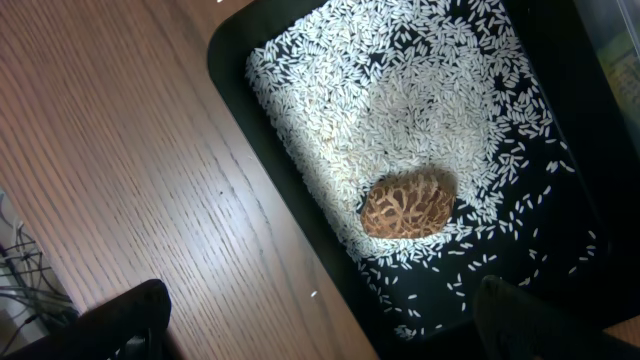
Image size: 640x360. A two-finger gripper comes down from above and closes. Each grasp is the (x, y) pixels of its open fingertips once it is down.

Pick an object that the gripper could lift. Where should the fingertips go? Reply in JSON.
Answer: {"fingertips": [[403, 159], [408, 245]]}

